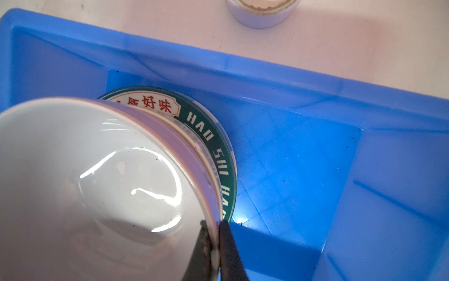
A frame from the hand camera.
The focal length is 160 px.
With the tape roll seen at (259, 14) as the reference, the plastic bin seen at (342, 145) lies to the right in the picture.
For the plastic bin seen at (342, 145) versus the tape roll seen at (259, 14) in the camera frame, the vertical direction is down.
